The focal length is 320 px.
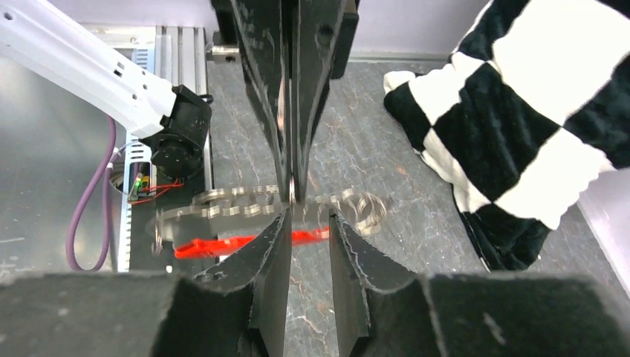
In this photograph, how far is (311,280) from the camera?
476 mm

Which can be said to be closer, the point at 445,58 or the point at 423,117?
the point at 423,117

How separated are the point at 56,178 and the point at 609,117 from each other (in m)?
0.783

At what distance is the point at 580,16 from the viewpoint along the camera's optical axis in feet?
1.384

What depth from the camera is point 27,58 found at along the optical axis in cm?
28.5

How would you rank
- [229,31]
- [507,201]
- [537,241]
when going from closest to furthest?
[229,31] < [507,201] < [537,241]

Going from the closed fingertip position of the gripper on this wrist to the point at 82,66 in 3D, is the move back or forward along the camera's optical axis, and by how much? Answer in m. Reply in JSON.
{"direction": "forward", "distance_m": 0.158}

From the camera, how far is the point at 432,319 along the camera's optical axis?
0.103ft

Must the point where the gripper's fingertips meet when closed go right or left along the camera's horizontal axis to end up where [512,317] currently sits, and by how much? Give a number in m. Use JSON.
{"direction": "right", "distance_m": 0.021}

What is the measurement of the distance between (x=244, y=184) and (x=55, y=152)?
11.16 inches

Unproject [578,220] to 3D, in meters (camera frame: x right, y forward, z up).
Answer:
(0.523, 0.628, -0.081)

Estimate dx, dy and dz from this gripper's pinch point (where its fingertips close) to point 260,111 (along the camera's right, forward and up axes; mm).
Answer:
(-29, 34, 55)

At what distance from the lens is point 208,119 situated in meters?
0.423

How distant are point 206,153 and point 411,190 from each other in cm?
36.1

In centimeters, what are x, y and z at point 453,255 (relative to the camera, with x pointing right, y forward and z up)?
(23.7, 54.0, -12.8)

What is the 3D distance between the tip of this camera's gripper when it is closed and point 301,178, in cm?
2.1

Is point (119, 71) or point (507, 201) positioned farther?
point (507, 201)

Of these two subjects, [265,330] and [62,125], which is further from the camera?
[62,125]

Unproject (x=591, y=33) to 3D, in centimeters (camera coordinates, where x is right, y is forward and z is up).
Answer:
(36.3, 41.6, 19.0)

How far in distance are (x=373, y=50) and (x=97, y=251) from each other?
0.690 m

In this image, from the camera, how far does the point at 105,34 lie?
1.941 ft

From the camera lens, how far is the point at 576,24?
16.72 inches

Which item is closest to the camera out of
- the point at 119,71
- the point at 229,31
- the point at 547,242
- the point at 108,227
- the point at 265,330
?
the point at 265,330

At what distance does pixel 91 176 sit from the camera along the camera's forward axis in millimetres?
473

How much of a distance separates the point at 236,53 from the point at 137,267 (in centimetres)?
36.9

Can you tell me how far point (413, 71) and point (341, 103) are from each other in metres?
0.205

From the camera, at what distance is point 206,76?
597 mm
